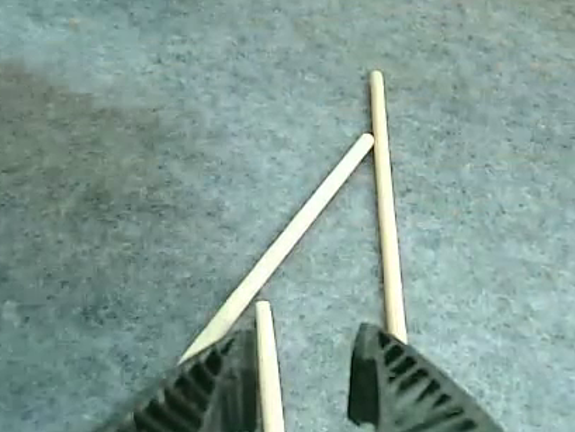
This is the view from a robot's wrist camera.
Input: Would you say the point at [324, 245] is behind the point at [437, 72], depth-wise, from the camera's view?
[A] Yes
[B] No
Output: [B] No
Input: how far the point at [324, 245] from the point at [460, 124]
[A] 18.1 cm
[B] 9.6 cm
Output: [B] 9.6 cm
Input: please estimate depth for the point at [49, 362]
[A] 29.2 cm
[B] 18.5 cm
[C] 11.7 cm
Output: [B] 18.5 cm
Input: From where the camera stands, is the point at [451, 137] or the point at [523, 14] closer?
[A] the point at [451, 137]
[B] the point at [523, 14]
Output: [A] the point at [451, 137]
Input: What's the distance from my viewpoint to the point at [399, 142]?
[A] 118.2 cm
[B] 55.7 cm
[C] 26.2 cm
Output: [C] 26.2 cm
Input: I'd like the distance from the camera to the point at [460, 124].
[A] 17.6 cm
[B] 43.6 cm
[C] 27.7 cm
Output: [C] 27.7 cm
